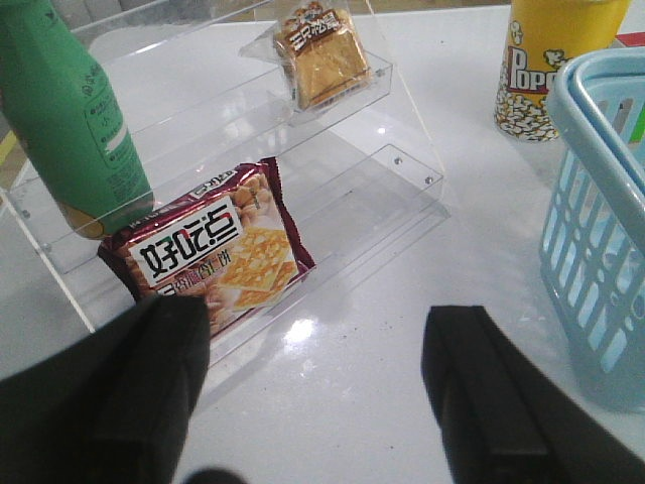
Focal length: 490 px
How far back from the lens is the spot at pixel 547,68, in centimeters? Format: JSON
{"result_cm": 51.6}
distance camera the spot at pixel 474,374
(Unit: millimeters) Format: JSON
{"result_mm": 86}
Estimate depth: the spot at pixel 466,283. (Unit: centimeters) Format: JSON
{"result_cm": 45.7}
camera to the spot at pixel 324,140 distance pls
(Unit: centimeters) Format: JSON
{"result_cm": 61.7}
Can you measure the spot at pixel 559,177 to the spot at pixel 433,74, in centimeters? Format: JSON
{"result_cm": 36.5}
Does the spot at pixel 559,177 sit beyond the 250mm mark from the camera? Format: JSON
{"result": true}
